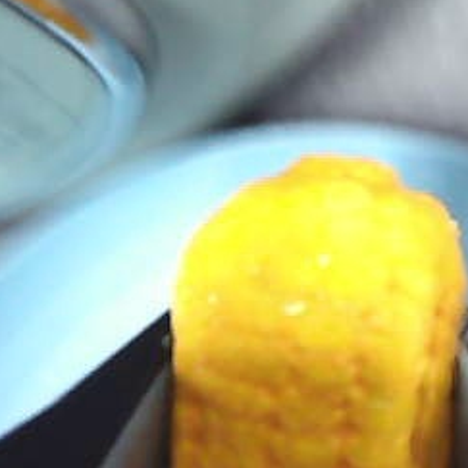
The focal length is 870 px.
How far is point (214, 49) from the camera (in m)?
0.16
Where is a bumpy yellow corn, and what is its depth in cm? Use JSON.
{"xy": [320, 301], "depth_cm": 9.8}
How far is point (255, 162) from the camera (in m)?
0.18
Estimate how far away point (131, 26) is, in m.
0.14
